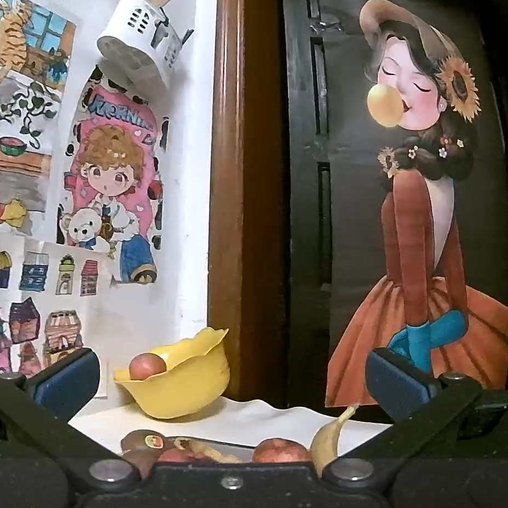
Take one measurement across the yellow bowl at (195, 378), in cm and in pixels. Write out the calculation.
Actual size ≈ 16.8 cm
Edge pixels: (132, 396), (226, 359)
Size in pixels = sqrt((226 - 132)^2 + (396 - 359)^2) = 101 px
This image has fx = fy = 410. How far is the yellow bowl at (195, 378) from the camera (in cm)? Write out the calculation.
Distance from the camera = focal length * actual size / size in pixels = 410 * 16.8 / 101 = 68.2 cm
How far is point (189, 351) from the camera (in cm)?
78.0
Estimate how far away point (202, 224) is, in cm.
89.9
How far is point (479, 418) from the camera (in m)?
0.073
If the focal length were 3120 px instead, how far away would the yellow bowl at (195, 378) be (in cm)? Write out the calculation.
Distance from the camera = focal length * actual size / size in pixels = 3120 * 16.8 / 101 = 519.0 cm
